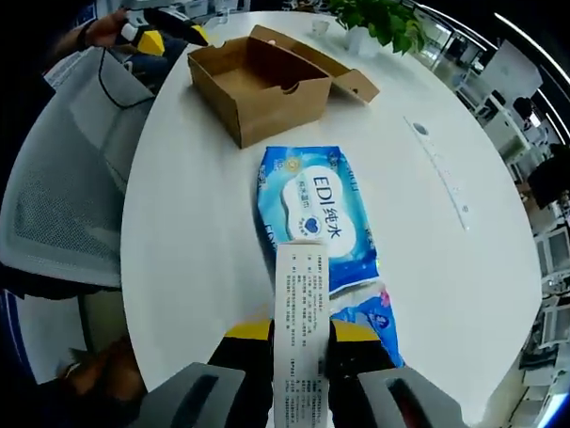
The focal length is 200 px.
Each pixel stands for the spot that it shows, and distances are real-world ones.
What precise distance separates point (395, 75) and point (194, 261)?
0.77 meters

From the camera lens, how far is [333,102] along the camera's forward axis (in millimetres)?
354

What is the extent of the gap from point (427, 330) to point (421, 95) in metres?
0.67

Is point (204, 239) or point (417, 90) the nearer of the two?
point (204, 239)

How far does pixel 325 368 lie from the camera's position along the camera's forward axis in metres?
0.07

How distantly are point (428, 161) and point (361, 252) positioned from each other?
0.926ft

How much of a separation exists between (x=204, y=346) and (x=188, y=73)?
1.954ft

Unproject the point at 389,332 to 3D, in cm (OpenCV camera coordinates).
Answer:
(9.6, 10.9, 14.2)

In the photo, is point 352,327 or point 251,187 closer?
point 352,327

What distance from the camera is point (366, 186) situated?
0.27 metres

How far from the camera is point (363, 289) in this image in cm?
17.3

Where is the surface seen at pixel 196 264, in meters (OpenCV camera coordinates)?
(-0.105, 0.057, 0.211)

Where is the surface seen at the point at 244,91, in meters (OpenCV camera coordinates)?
(-0.087, -0.249, 0.344)

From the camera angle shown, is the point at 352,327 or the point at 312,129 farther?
the point at 312,129

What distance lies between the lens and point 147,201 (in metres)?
0.24

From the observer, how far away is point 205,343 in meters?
0.17

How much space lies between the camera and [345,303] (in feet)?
0.54

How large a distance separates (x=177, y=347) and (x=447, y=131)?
0.74 metres

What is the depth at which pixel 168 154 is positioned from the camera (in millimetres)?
275

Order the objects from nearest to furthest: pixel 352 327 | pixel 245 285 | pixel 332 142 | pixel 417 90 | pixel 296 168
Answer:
pixel 352 327 → pixel 245 285 → pixel 296 168 → pixel 332 142 → pixel 417 90

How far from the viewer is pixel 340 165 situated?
236mm

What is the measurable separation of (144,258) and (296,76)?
0.38 meters

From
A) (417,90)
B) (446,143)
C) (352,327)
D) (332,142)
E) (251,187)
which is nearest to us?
(352,327)
